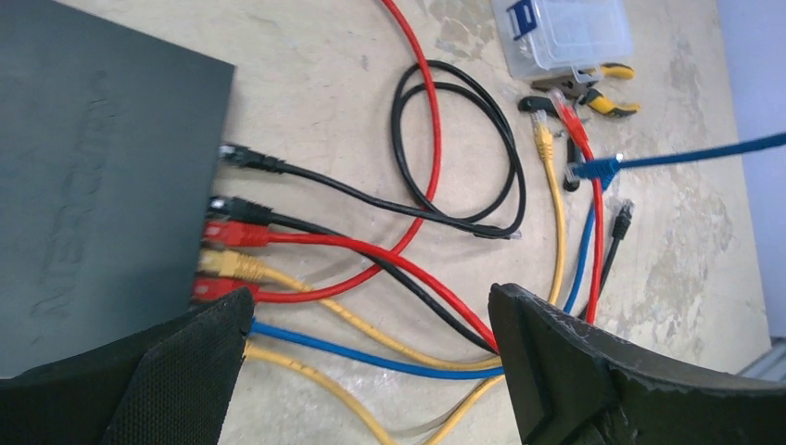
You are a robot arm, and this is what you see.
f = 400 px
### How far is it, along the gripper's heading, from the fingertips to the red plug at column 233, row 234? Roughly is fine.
It's 5 cm.

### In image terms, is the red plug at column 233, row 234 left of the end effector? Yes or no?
Yes

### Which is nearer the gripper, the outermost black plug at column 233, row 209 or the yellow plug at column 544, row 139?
The closer one is the outermost black plug.

